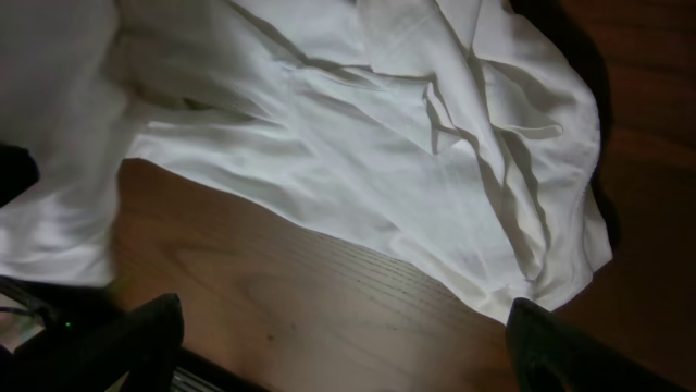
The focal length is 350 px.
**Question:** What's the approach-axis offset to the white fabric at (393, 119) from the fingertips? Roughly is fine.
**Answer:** 14 centimetres

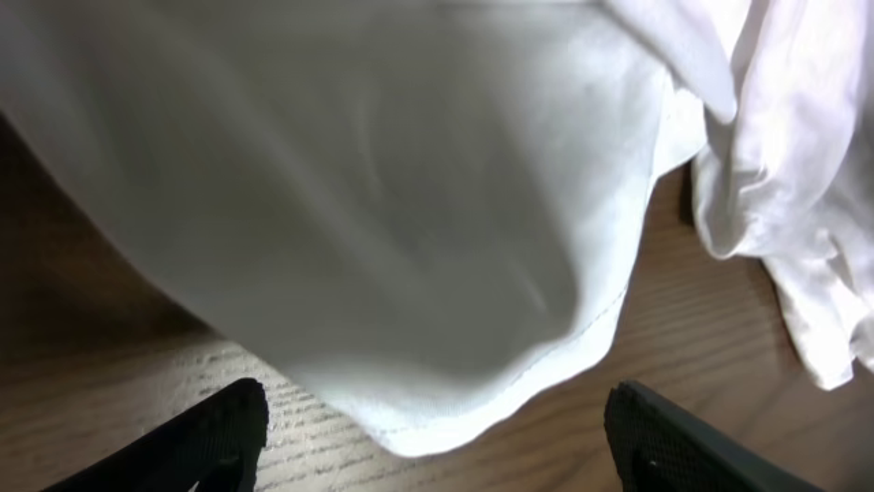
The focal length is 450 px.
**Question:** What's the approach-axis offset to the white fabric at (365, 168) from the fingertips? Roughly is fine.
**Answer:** 4 centimetres

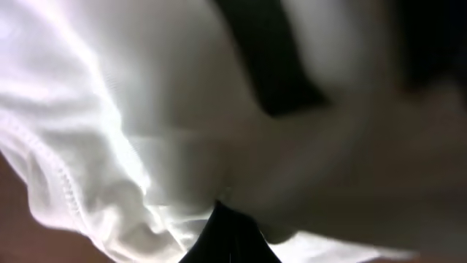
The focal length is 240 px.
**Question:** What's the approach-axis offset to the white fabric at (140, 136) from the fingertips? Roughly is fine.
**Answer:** 4 centimetres

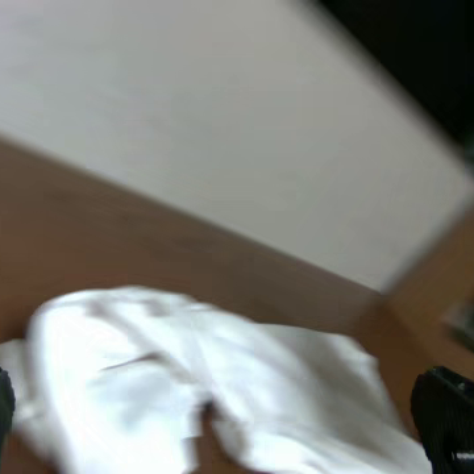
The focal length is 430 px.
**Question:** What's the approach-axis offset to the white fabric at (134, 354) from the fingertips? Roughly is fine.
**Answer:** 19 centimetres

